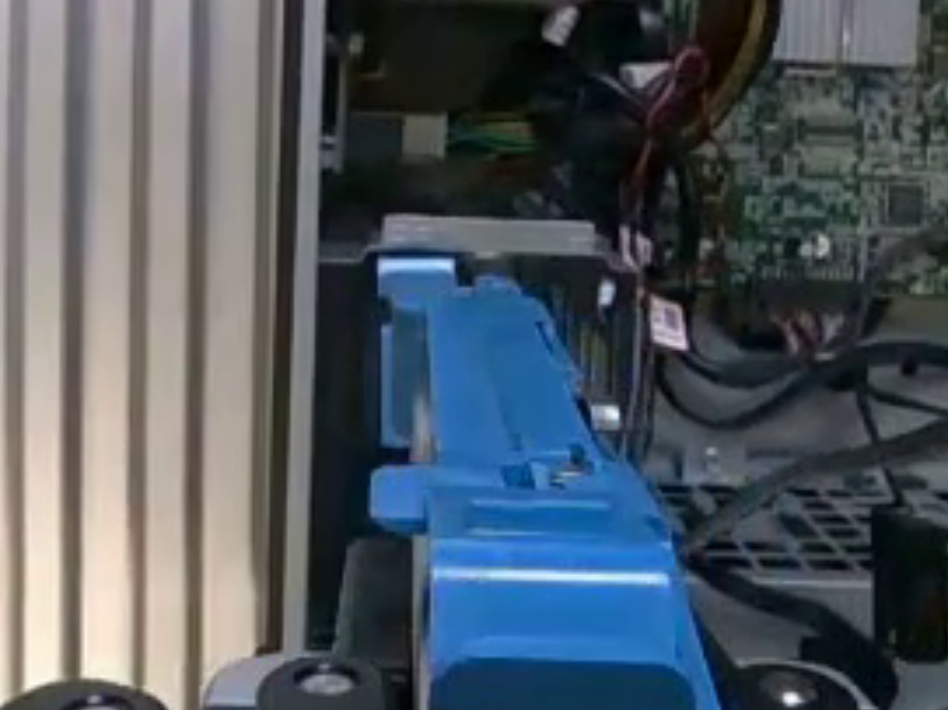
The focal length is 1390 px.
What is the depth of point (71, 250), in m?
0.461
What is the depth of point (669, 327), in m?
0.388
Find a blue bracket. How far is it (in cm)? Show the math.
Position in the image: (554, 627)
Opposite edges: (425, 631), (684, 584)
Apparent size = sqrt((684 - 425)^2 + (631 - 584)^2) = 263 px
Real size: about 2.0 cm
Distance = focal length * real size / apparent size = 1390 * 2.0 / 263 = 10.6 cm
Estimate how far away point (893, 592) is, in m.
0.241
